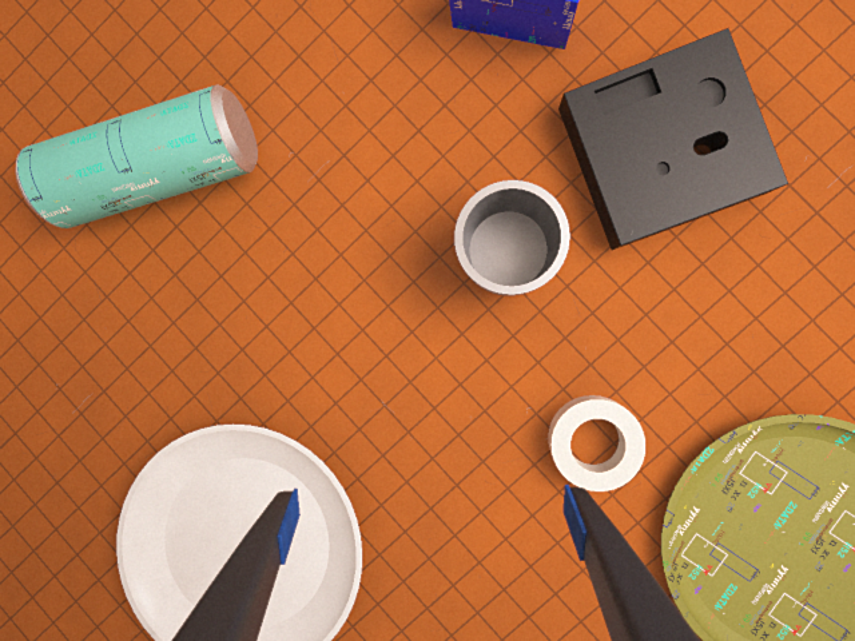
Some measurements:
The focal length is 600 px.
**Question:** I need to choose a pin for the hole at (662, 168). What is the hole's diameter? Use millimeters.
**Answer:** approx. 8 mm

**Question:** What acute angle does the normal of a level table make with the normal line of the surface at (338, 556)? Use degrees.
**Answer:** approx. 29 deg

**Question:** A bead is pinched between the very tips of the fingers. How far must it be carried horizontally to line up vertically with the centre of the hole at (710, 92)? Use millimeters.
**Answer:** approx. 222 mm

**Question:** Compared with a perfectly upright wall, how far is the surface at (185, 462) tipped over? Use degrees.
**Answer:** approx. 60 deg

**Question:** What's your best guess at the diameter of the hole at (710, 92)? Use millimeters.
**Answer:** approx. 17 mm

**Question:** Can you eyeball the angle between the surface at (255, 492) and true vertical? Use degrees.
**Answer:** approx. 90 deg

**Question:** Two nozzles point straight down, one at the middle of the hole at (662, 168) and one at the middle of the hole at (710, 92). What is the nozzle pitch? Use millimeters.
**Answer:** approx. 49 mm

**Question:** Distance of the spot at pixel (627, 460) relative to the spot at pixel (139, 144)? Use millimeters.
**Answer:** approx. 337 mm

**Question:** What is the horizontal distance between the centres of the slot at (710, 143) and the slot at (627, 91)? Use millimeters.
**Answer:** approx. 55 mm

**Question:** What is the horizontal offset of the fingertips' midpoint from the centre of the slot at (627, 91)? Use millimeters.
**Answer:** approx. 199 mm

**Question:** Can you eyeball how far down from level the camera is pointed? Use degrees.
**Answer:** approx. 84 deg

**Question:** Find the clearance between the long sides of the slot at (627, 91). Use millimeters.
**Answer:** approx. 15 mm

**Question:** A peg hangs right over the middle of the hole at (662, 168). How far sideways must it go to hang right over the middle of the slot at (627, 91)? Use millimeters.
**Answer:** approx. 48 mm

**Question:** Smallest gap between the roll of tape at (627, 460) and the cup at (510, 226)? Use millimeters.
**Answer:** approx. 72 mm

